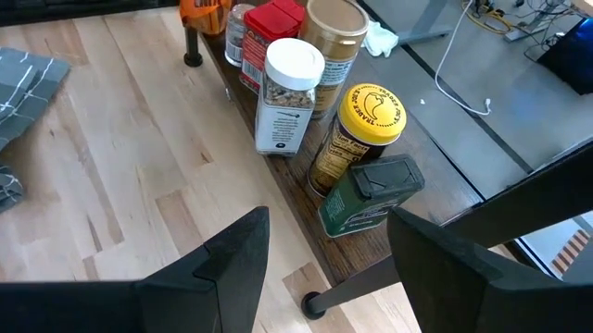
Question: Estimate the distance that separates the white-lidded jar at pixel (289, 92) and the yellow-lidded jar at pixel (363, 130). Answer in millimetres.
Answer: Around 64 mm.

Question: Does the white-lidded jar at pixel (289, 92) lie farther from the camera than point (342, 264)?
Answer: No

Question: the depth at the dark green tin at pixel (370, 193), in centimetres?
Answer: About 21 cm from the camera.

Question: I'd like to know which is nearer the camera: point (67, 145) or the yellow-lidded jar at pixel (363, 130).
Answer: The yellow-lidded jar at pixel (363, 130) sits closer.

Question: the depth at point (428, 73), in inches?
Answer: I'd estimate 80 in.

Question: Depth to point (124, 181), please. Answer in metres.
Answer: About 0.37 m from the camera.

